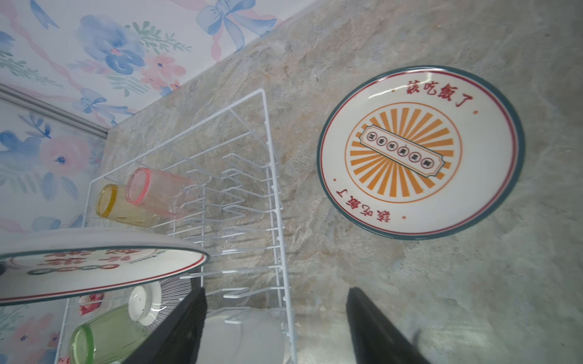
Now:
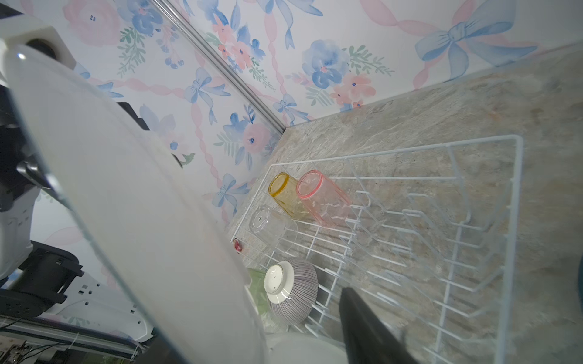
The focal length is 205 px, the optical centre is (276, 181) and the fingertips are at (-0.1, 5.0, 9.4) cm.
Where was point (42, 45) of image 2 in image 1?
out of view
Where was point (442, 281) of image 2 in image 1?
[269, 212]
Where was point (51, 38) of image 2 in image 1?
out of view
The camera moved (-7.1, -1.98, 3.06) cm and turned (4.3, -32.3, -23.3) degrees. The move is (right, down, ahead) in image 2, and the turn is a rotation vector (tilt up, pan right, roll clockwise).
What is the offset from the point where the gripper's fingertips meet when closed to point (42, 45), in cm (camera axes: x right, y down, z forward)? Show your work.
Match in image 1: out of view, so can't triangulate
Depth by eye ≈ 14.0 cm
Right of the camera ≈ -16.0 cm
Down from the camera ≈ -8.9 cm
Offset = (right, down, depth) − fingertips = (-16.0, -8.9, 14.0) − (-0.1, 5.0, 9.4) = (-15.9, -13.9, 4.6) cm
Is that point where the fingertips would close? no
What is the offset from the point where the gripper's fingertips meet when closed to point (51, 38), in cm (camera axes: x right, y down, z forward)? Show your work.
Match in image 1: out of view, so can't triangulate
Depth by eye ≈ 14.1 cm
Right of the camera ≈ -15.5 cm
Down from the camera ≈ -9.3 cm
Offset = (right, down, depth) − fingertips = (-15.5, -9.3, 14.1) − (-0.1, 5.0, 9.4) = (-15.4, -14.3, 4.7) cm
Is that point where the fingertips would close? no
